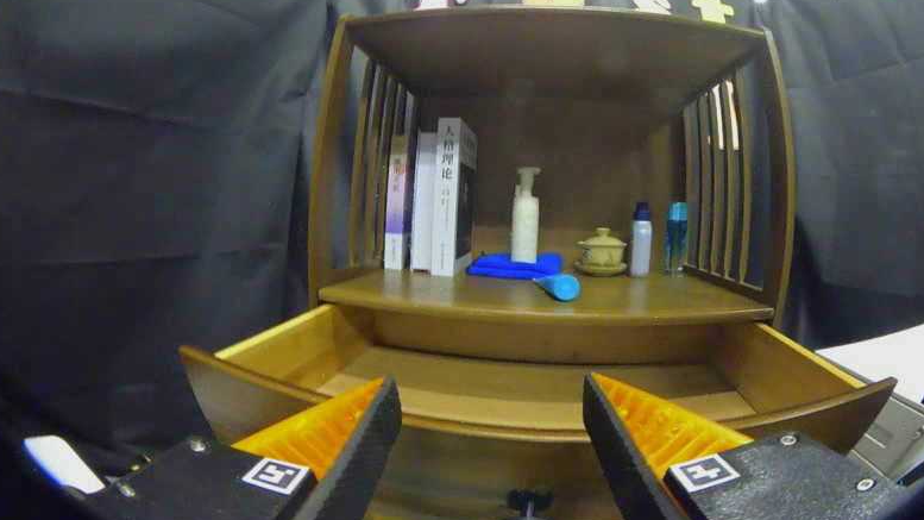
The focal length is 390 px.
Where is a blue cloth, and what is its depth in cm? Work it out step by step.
Position in the image: (491, 265)
Edges: (470, 267), (561, 265)
Apparent size = √((561 − 470)² + (267 − 265)²) = 91 px
Real size ≈ 14.1 cm
Distance from the camera = focal length × real size ÷ apparent size = 390 × 14.1 ÷ 91 = 60.4 cm
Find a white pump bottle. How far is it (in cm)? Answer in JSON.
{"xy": [528, 210], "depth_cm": 62.9}
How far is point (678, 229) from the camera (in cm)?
60.8
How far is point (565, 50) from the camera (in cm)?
48.7
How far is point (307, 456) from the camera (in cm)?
8.2
